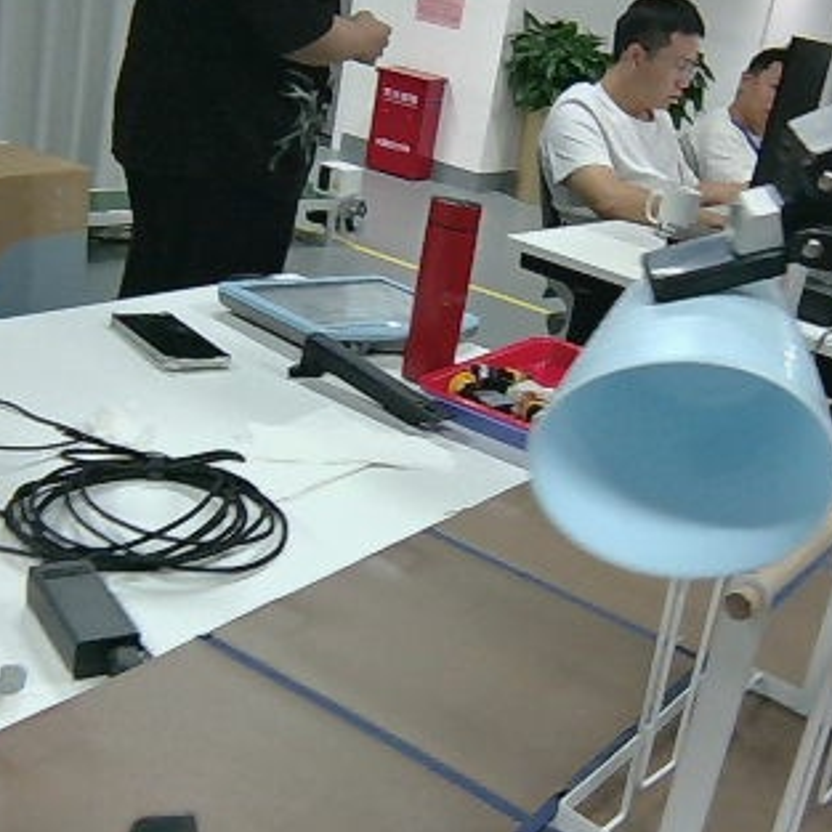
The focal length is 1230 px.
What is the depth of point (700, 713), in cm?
58.4
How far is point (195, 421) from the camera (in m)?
1.24
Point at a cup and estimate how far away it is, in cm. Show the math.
Pixel: (684, 450)
Endpoints: (685, 301), (685, 578)
Apparent size = 578 - 301 = 277 px
Actual size ~ 8.5 cm
Distance from the camera = focal length * actual size / apparent size = 1230 * 8.5 / 277 = 37.7 cm
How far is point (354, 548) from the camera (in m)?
1.06
